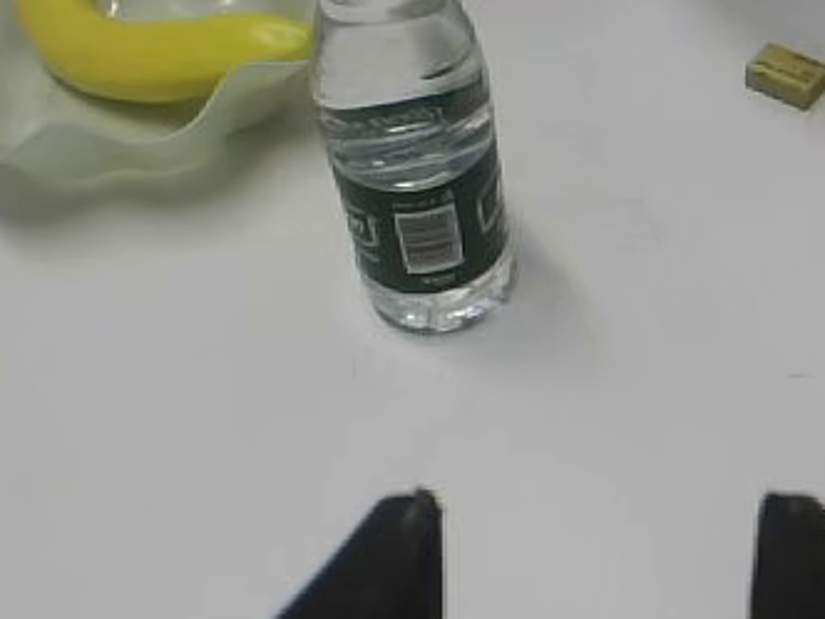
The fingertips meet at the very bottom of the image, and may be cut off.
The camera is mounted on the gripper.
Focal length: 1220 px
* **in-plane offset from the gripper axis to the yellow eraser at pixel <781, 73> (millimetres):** 87 right; 41 down
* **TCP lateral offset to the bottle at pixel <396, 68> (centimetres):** 5 left
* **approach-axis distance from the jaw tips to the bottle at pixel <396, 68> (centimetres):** 26
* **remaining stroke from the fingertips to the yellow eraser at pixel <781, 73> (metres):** 0.42
